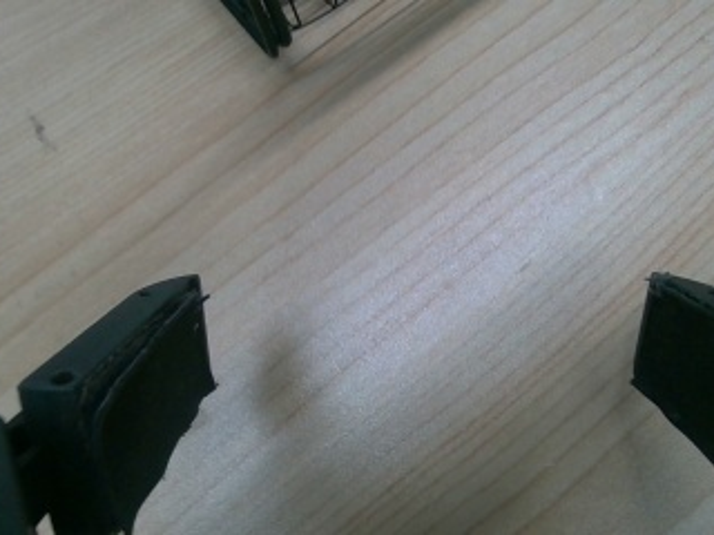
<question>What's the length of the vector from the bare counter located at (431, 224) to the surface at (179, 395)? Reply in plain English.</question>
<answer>A string stretched from the bare counter located at (431, 224) to the surface at (179, 395) would measure 0.072 m.</answer>
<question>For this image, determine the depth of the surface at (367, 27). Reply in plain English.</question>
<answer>From the viewpoint of this photo, the surface at (367, 27) is 0.142 m away.</answer>
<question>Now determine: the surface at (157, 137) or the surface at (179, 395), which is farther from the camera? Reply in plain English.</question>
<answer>Looking at the surface at (157, 137) and the surface at (179, 395), the one further back is the surface at (157, 137).</answer>
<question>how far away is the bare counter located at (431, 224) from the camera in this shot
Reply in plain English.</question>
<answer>The bare counter located at (431, 224) is at a depth of 0.123 m.</answer>
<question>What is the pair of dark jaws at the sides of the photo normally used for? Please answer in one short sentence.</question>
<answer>They are normally used for grasping and holding objects.</answer>
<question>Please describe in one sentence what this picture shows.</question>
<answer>The picture shows a largely empty, pale wood-grain surface viewed between two dark gripper jaws, with part of a dark wire object visible at the top edge.</answer>
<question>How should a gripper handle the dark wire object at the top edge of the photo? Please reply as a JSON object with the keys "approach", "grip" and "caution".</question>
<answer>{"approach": "Move the camera until the whole object is in view before reaching for it.", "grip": "Close the jaws gently on a sturdy part of the frame.", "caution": "Avoid bending or snagging the thin wires."}</answer>
